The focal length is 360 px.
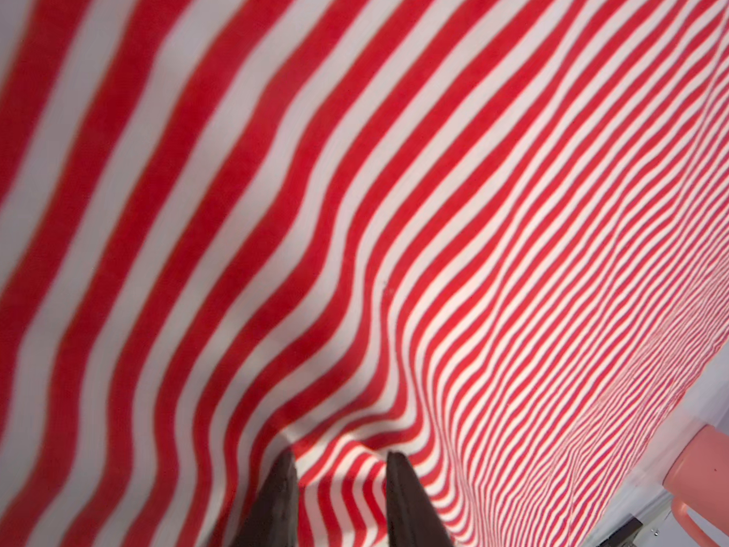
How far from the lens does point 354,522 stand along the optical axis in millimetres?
118

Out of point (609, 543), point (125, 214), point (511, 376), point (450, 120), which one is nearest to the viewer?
point (125, 214)

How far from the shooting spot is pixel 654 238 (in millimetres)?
162

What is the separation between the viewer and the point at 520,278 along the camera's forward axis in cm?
12.5

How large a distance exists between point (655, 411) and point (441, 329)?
0.891ft

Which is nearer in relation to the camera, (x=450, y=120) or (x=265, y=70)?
(x=265, y=70)

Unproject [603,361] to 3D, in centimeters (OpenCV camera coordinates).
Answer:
(11.9, 4.1, 18.7)

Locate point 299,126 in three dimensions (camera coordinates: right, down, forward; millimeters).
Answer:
(-12, -25, 65)

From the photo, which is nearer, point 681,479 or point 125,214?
point 125,214

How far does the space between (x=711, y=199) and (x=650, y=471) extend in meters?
0.351

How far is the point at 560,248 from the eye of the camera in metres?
0.130

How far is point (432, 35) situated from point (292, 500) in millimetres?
96

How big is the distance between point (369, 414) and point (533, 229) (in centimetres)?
7.4

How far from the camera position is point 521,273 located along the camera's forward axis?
0.407 ft

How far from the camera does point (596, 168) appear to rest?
122 mm

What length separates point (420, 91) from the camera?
76 mm

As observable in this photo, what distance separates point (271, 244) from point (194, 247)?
0.047 feet

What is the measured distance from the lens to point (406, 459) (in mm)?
90

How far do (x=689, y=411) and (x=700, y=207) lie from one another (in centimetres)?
31.4

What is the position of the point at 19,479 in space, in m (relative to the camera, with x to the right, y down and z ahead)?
(-0.064, 0.036, 0.064)

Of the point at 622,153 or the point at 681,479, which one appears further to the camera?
the point at 681,479

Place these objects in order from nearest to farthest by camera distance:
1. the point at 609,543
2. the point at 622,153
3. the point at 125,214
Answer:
the point at 125,214 → the point at 622,153 → the point at 609,543

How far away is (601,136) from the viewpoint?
0.117m
